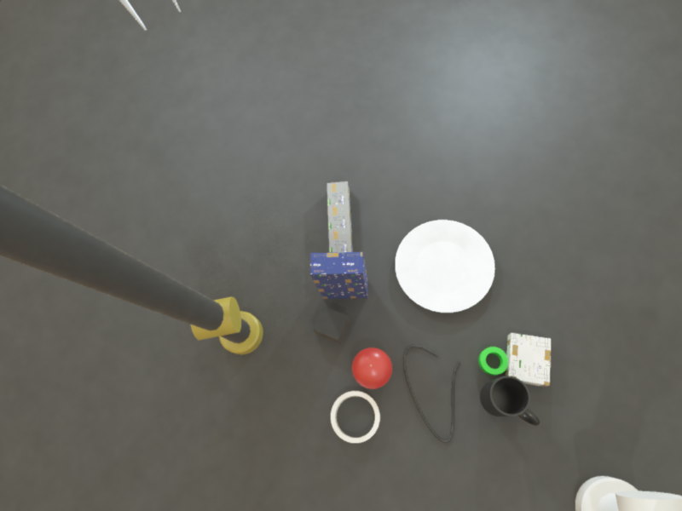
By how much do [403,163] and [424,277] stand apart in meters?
0.280

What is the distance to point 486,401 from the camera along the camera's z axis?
2.674 ft

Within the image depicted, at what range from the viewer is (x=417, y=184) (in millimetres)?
1036

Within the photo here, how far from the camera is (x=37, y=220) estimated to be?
0.361m

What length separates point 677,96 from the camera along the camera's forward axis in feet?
3.424

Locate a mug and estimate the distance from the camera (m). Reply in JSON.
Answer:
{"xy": [507, 399], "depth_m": 0.859}

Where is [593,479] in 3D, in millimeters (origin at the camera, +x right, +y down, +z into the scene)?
(440, 389, 791)

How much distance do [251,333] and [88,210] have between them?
1.770ft

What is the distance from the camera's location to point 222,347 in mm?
953

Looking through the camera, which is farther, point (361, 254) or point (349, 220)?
point (349, 220)

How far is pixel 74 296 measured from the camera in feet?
3.374

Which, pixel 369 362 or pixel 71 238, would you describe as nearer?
pixel 71 238

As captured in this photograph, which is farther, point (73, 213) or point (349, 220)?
point (73, 213)

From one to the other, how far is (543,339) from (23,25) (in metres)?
1.641

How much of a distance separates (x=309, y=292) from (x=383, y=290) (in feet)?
0.519

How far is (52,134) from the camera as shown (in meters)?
1.195

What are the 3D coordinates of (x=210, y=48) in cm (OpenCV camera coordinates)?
(-35.7, -56.6, 124.1)

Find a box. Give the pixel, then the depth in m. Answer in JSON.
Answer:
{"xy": [339, 274], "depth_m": 0.804}

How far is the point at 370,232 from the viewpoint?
100.7cm
